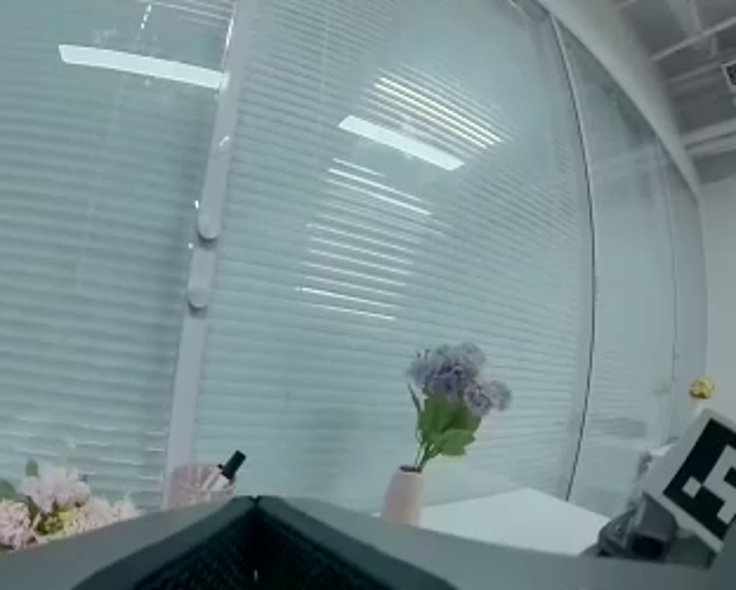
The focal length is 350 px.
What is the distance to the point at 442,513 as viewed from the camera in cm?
63.1

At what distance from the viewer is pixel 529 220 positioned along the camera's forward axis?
93.2 cm

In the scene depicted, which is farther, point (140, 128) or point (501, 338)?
point (501, 338)

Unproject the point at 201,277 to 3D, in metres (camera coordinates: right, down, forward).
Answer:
(-0.224, -0.028, 0.448)

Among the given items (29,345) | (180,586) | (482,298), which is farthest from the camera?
(482,298)

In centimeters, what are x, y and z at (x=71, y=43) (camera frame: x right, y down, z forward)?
(-42.2, -41.7, 36.9)

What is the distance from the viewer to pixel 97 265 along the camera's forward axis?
0.382 metres

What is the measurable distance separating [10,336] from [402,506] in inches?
23.12

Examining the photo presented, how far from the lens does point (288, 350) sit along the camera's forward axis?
532mm

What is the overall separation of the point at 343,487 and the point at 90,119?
0.720 meters

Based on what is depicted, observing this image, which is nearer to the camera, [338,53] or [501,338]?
[338,53]

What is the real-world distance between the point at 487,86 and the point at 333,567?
109.2cm

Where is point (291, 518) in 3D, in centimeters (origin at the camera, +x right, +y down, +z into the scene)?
(-1.8, 5.9, 8.2)

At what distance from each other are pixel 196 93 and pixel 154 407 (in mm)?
487

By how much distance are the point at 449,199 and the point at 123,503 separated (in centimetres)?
76.9

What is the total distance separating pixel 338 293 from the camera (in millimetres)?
590

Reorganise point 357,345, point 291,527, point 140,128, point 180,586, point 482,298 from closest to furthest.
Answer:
point 180,586, point 291,527, point 140,128, point 357,345, point 482,298

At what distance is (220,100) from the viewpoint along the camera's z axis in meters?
0.492

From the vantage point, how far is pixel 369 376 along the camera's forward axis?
61.3cm

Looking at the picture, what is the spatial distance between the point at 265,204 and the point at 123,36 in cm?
37.1

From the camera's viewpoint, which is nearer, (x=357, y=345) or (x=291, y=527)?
(x=291, y=527)

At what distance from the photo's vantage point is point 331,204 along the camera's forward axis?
597 millimetres

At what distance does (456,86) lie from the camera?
83.2 centimetres
